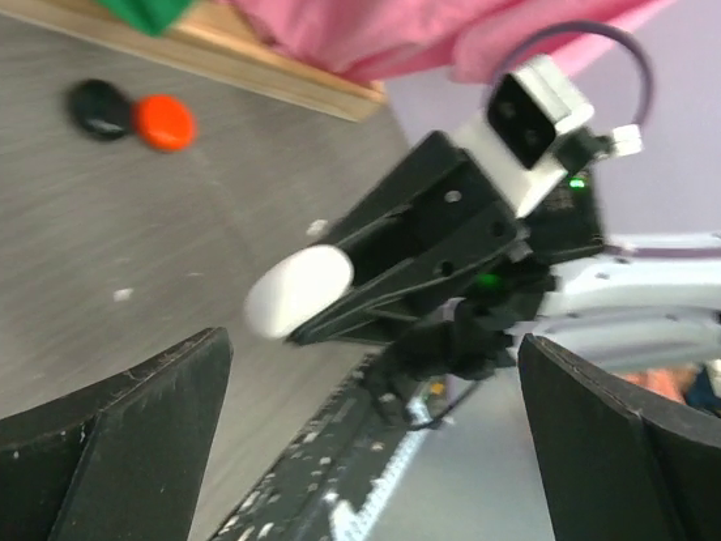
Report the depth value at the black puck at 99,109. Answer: About 38.8cm from the camera.
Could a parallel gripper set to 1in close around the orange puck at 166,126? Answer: No.
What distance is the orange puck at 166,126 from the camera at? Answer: Estimated at 43.1cm.
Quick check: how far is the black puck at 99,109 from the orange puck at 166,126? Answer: That's roughly 5.4cm.
